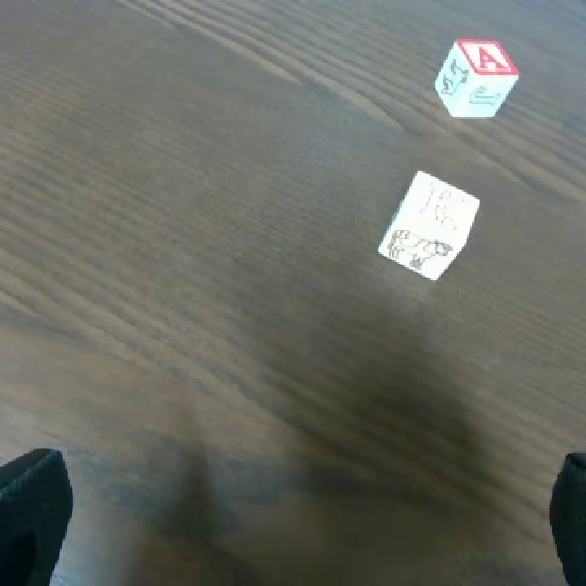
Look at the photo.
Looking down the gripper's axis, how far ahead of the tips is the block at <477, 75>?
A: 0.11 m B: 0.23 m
B
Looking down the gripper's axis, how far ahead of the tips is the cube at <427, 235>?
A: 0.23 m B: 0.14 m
B
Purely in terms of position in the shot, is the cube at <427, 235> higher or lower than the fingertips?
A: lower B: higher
B
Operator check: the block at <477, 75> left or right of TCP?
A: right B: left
A
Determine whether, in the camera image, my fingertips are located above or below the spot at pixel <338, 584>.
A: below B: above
B
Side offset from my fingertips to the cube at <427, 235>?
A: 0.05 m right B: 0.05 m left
A
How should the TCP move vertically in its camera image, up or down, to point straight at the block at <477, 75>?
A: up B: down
A
